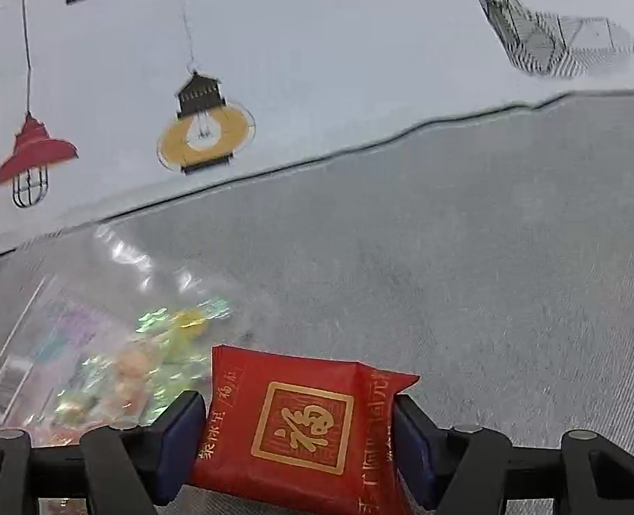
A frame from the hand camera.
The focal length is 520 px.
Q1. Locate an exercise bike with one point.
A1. I don't see an exercise bike.

Q2. Compute the depth of the spot at 225,482 in camera coordinates.
A2. 12.2 centimeters

Q3. At which pixel can you see the red packet, and how far away, in centimeters?
A3. 302,434, 13.0 centimeters

